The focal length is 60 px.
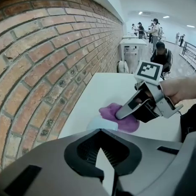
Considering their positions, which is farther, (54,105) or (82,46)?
(82,46)

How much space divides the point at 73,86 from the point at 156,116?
0.41 meters

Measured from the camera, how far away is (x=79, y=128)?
12.21 inches

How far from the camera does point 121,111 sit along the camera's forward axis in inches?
6.76

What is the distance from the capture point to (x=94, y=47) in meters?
0.49

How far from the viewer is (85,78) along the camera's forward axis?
1.494 feet

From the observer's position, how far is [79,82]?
41.1 cm

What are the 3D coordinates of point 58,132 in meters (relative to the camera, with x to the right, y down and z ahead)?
(-0.222, 0.192, 0.294)

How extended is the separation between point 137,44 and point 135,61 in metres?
0.91

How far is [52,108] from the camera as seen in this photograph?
0.26 metres

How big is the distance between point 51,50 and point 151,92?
1.278 feet

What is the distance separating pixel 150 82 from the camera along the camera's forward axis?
0.12m

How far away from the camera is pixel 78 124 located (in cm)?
32.1

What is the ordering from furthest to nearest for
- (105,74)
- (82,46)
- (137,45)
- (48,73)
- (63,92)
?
(137,45)
(105,74)
(82,46)
(63,92)
(48,73)

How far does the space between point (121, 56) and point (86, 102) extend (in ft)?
6.01

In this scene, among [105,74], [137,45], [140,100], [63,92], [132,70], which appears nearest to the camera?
[140,100]

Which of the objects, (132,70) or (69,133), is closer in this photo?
(69,133)

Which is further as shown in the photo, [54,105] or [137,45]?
[137,45]

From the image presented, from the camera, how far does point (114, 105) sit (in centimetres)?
20.9

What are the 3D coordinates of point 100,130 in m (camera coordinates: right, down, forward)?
(0.005, 0.055, 0.099)

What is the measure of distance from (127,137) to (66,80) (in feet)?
1.16

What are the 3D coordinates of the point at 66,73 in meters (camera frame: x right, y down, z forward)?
(-0.167, -0.129, 0.308)

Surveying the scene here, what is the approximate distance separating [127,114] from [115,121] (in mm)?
47
